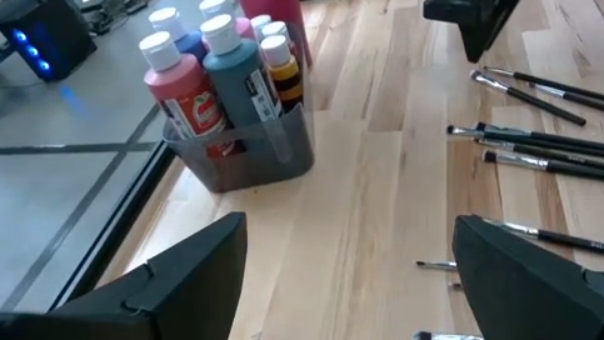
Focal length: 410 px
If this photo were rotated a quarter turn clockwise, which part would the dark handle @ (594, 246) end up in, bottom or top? bottom
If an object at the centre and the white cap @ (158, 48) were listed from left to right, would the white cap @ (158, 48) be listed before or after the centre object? before
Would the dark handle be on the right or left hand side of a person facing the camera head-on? left
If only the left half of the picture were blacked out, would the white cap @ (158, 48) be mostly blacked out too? yes
